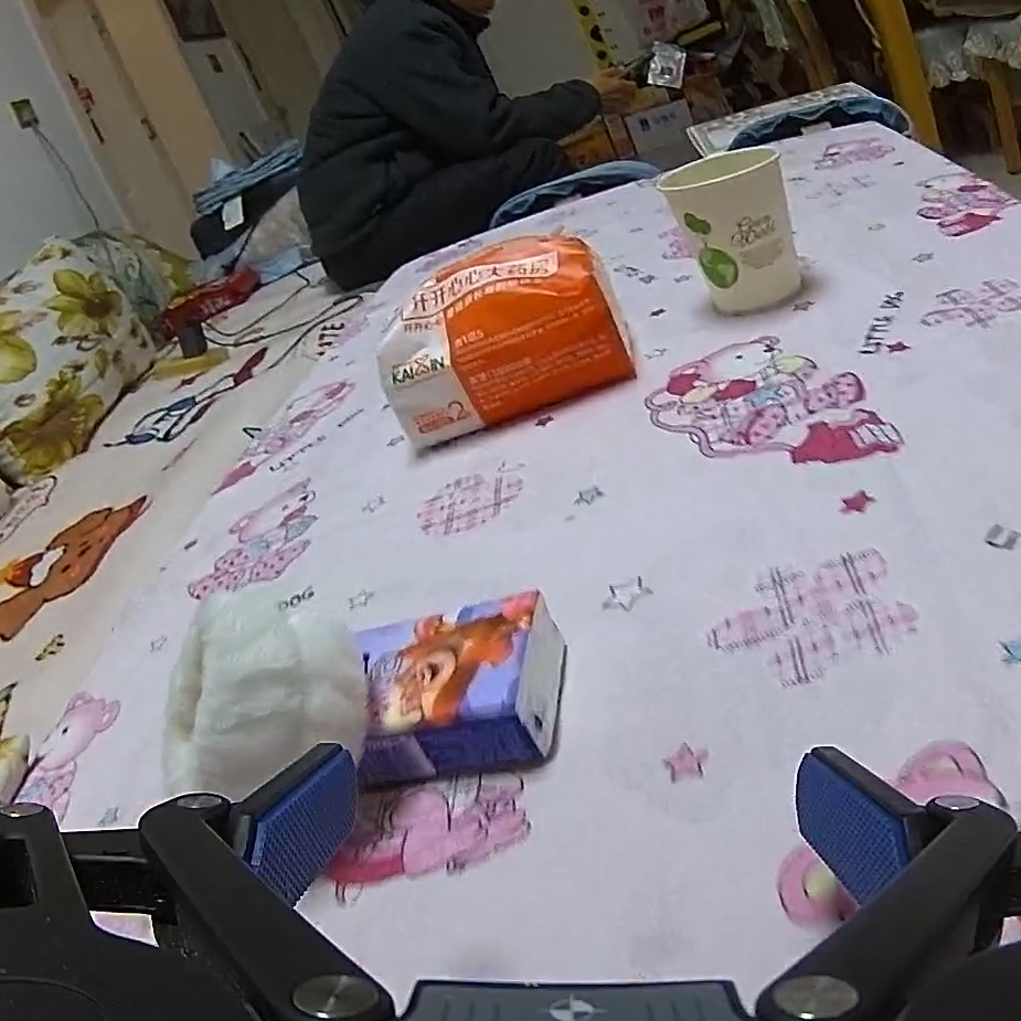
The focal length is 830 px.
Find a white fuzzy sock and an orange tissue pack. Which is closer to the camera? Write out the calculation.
White fuzzy sock: pixel (267, 686), depth ~ 16.5 cm
Orange tissue pack: pixel (518, 327), depth ~ 32.7 cm
Comparison: 16.5 < 32.7
Closer: white fuzzy sock
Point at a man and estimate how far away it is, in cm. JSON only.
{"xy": [419, 147], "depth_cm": 110.8}
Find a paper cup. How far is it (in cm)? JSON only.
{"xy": [726, 202], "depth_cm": 32.4}
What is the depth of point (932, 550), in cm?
19.4
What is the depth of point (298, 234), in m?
1.45
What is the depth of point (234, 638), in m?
0.17
